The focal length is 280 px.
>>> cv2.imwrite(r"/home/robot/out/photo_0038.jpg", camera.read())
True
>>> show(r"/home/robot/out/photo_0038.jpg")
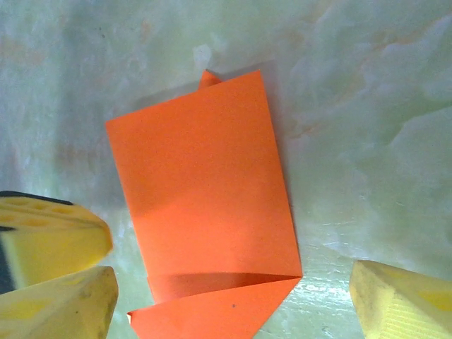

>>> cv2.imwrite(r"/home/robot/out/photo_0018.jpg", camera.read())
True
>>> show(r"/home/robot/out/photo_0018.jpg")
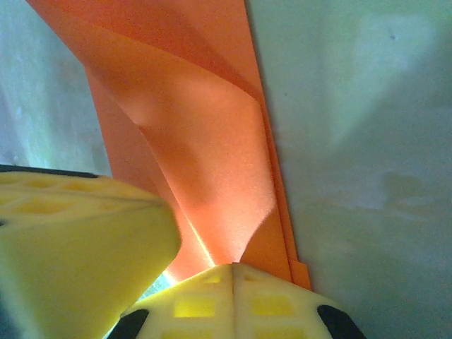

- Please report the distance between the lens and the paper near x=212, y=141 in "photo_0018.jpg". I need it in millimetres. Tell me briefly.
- Approximately 82 millimetres.
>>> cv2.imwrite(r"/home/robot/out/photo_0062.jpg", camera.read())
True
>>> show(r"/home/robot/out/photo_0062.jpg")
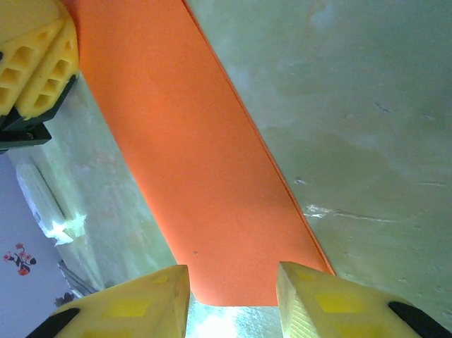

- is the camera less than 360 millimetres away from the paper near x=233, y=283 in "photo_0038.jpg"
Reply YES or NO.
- YES.
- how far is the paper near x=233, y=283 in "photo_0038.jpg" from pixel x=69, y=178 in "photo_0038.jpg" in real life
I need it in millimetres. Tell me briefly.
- Just about 203 millimetres.
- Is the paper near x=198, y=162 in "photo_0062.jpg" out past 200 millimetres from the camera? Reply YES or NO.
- NO.
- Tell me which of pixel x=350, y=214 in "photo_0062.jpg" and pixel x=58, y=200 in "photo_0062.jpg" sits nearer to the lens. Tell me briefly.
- Pixel x=350, y=214 in "photo_0062.jpg", I think.
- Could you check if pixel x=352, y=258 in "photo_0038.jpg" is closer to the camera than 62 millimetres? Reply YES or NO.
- NO.
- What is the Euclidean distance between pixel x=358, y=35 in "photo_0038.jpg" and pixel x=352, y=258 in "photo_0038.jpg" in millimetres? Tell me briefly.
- About 90 millimetres apart.
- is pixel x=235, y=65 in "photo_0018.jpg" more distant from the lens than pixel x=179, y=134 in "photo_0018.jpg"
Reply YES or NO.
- NO.
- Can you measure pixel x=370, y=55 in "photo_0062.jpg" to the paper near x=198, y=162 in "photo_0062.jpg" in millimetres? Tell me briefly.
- Somewhere around 79 millimetres.
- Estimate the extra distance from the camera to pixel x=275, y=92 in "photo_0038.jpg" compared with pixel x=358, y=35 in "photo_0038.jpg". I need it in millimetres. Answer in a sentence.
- Pixel x=275, y=92 in "photo_0038.jpg" sits 23 millimetres further back.
